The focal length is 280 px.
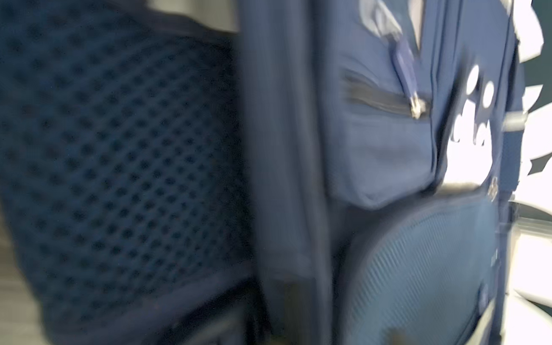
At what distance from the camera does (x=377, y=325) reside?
0.348ft

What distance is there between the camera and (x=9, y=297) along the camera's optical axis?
10.1 cm

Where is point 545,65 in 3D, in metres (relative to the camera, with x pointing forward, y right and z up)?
(0.299, 0.333, 0.125)

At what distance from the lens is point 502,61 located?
0.776ft

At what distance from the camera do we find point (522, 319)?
0.568 metres

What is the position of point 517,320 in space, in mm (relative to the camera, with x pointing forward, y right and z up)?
(574, 582, -335)

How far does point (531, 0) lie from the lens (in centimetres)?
25.7

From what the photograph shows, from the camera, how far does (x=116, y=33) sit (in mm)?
67

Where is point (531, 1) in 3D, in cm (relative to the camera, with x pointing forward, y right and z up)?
(25.7, 26.5, 16.9)

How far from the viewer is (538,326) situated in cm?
54.0

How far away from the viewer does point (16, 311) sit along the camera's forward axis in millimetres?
102

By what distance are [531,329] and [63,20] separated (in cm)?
88.0

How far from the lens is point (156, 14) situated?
0.070 meters
